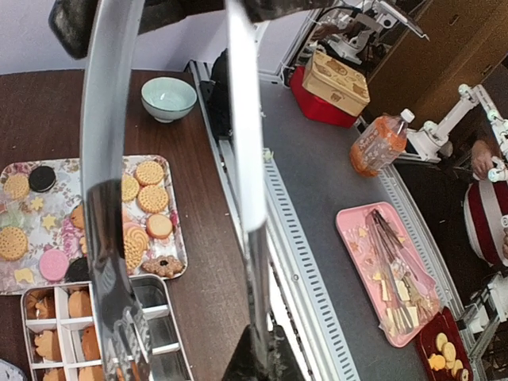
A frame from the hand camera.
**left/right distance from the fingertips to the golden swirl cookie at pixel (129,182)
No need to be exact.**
Left by 21cm.

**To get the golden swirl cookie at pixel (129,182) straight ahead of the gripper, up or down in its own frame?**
Down.

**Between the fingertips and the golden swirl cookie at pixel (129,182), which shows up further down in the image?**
The fingertips.

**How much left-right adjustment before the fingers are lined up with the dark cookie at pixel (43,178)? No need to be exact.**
Left by 34cm.

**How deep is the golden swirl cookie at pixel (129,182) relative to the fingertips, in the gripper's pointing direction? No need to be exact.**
About 30cm.

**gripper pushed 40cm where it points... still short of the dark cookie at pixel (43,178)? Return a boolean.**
False

